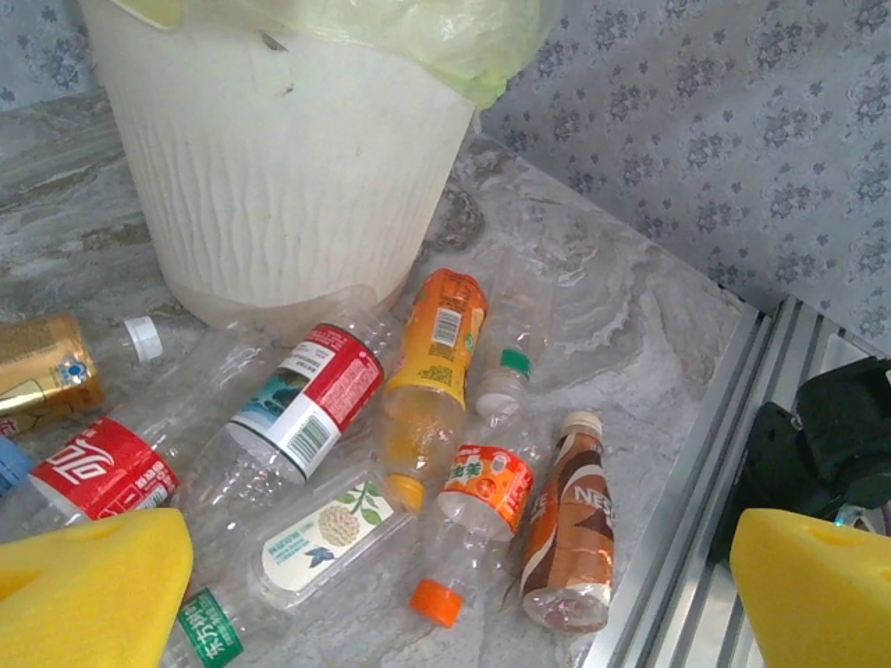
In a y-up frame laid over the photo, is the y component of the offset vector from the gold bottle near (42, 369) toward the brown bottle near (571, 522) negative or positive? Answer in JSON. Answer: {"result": "negative"}
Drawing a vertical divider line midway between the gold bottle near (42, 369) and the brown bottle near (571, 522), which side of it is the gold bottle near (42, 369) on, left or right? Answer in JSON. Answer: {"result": "left"}
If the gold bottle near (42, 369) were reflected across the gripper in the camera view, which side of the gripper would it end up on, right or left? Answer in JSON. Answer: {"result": "right"}
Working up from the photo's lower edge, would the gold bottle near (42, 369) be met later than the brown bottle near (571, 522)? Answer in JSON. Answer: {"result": "yes"}
